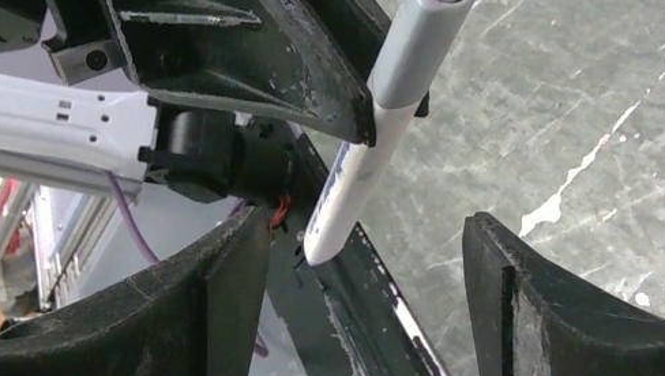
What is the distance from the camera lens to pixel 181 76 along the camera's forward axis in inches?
6.73

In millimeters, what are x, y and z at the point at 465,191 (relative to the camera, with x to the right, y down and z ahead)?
(99, 2, 431)

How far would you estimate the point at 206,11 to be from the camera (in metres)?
0.151

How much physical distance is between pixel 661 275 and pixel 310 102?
0.873 feet

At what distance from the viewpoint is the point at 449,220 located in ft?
1.435

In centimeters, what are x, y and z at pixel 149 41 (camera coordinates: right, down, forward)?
(-5.1, -4.1, 16.7)

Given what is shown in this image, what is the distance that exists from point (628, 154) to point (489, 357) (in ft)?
0.916

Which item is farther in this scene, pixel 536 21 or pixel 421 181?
pixel 421 181

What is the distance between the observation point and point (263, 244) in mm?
154

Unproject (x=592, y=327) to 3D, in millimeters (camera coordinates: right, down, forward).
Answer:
(32, 17, 71)

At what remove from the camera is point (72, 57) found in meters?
0.172

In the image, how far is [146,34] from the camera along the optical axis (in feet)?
0.546

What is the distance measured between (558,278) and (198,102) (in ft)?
0.359

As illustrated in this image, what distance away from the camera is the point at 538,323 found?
76mm

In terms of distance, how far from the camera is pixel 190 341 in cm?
9.7

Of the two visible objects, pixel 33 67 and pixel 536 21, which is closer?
pixel 536 21

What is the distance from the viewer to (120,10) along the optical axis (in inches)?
6.31

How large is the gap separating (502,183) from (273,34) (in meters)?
0.302

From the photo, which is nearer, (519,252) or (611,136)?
(519,252)

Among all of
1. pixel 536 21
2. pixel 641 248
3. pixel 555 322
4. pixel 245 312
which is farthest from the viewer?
pixel 536 21

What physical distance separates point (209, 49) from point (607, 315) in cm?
12.6

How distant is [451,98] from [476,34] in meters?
0.055

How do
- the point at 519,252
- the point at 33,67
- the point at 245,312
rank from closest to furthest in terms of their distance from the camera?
the point at 519,252
the point at 245,312
the point at 33,67
